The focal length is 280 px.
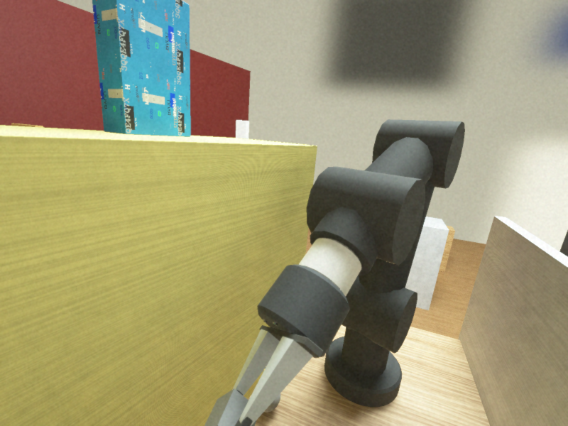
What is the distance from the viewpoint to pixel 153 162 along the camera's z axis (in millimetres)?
233

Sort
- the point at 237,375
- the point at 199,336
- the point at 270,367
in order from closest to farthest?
the point at 270,367 → the point at 199,336 → the point at 237,375

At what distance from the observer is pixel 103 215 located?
0.21 m

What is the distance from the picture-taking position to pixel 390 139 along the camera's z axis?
0.44 meters

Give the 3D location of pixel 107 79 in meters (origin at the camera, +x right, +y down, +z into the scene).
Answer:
(-0.189, -0.144, 0.299)

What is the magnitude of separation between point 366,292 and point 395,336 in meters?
0.07

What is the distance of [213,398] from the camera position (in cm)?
37.4

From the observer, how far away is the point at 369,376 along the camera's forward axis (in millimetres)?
469

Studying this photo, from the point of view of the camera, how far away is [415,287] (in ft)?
7.77

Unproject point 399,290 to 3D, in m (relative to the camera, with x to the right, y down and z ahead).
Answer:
(0.182, 0.121, 0.440)

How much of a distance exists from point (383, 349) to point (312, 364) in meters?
0.14

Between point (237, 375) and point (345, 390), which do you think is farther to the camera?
point (345, 390)

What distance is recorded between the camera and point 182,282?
0.29 metres

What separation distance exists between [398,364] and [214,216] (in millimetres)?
435

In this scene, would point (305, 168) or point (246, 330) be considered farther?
point (305, 168)

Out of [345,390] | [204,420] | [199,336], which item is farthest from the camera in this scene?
[345,390]

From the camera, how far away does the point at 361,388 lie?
447 millimetres

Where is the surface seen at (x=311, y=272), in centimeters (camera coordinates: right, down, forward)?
(2.6, 5.8, 27.0)

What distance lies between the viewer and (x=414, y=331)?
2.130 ft

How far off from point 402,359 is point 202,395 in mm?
403

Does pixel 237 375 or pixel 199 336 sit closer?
pixel 199 336

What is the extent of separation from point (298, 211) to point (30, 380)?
13.77 inches

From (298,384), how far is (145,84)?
1.667 feet
